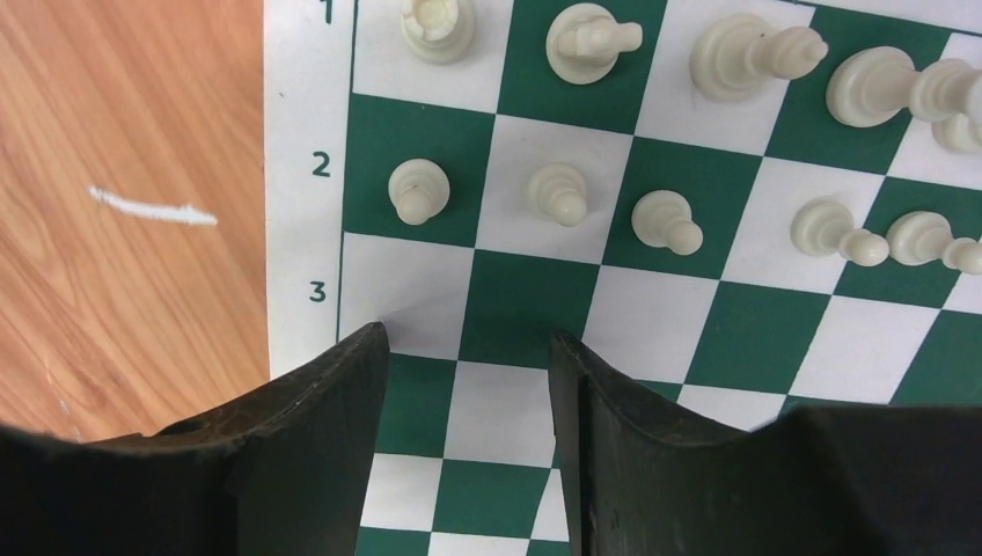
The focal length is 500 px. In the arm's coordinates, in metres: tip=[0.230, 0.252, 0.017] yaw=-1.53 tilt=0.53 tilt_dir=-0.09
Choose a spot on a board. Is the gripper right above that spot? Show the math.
Board: at (515, 295)
Going straight down, the gripper lands at: (466, 329)
Error right in the image ≈ 0.015 m
Error up in the image ≈ 0.010 m
Image right, in the arm's axes = (cos(yaw), sin(yaw)) = (cos(-1.53), sin(-1.53)) = (0.041, -0.999)
Image up, in the arm's axes = (-sin(yaw), cos(yaw)) = (0.999, 0.041)
Move = error right * image right + error up * image up = 0.015 * (0.041, -0.999) + 0.010 * (0.999, 0.041) = (0.011, -0.015) m
Goal = tip + move = (0.230, 0.252) + (0.011, -0.015) = (0.241, 0.237) m
Distance to move = sqrt(0.011^2 + (-0.015)^2) = 0.019 m
Lined up (within 0.02 m)? 0.019 < 0.02, so yes
